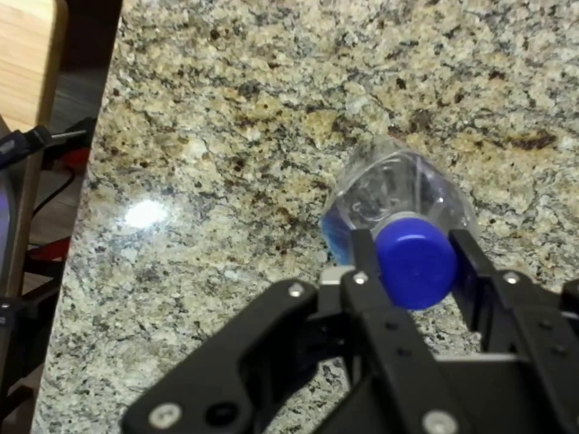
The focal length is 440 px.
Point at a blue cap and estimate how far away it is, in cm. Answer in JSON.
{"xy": [415, 252], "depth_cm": 15.3}
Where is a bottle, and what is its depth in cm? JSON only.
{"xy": [394, 198], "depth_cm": 19.3}
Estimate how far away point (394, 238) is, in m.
0.154
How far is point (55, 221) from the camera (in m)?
1.221
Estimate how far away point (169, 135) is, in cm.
32.7
